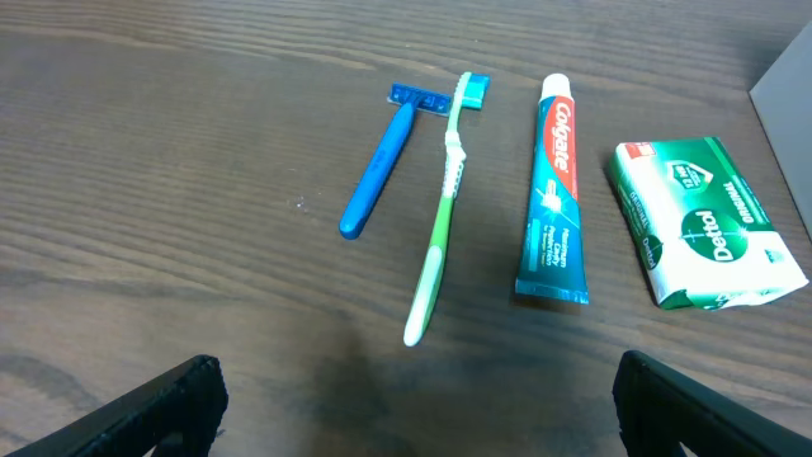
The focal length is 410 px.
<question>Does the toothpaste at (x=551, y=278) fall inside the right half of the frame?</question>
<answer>yes</answer>
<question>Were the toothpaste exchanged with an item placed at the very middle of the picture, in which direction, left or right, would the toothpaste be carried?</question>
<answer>left</answer>
